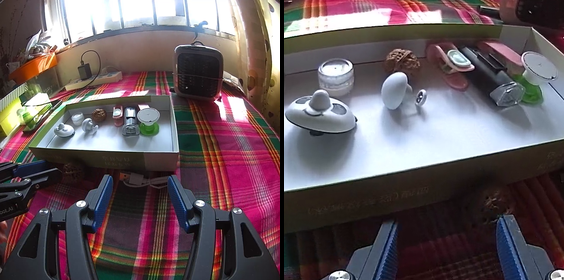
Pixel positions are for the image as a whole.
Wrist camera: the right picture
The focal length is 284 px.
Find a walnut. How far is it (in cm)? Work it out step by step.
Location: (402, 60)
Edges: (385, 59), (419, 62)
Apparent size = sqrt((419 - 385)**2 + (62 - 59)**2) = 34 px
True size ~ 2.6 cm
Distance = focal length * true size / apparent size = 284 * 2.6 / 34 = 21.7 cm
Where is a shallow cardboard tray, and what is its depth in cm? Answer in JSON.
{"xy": [403, 181], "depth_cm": 12.5}
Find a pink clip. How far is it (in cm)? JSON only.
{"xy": [449, 64], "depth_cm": 21.7}
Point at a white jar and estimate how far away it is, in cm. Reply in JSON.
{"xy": [336, 75], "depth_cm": 18.5}
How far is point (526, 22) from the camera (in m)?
0.323
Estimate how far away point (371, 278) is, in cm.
7.8
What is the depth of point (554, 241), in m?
0.151
